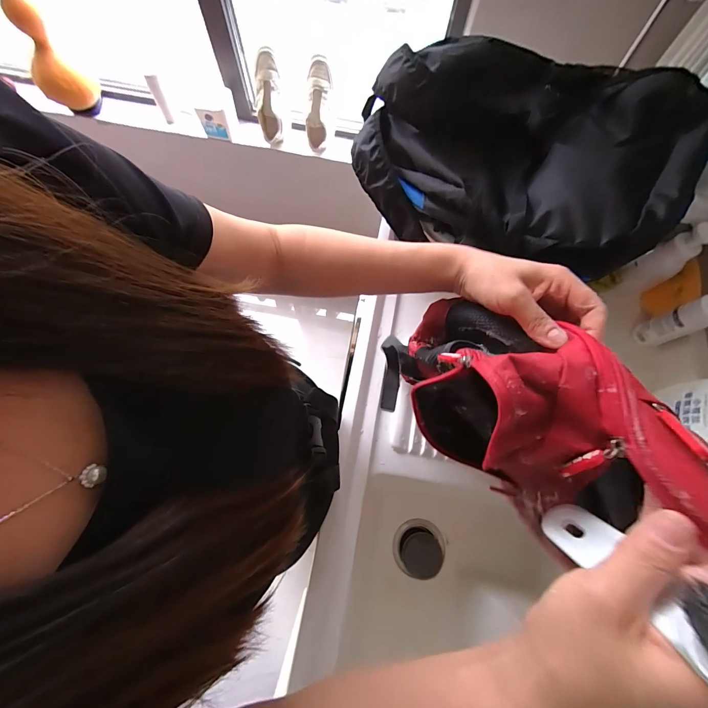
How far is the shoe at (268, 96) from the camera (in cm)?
104.4
